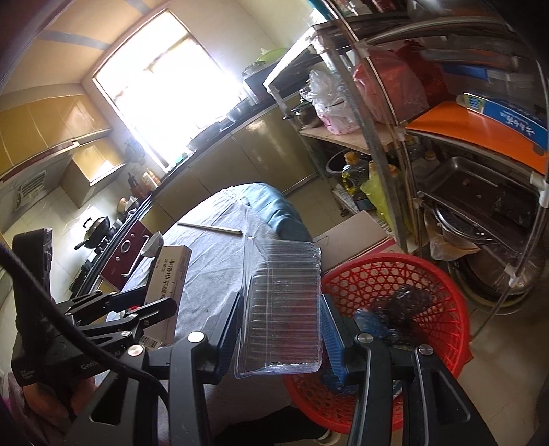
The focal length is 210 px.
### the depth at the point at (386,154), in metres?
~0.401m

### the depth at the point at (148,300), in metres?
~0.183m

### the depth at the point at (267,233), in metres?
~0.340m

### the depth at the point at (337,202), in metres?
~1.209m

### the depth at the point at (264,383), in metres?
~0.233m

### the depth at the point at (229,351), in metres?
~0.083m

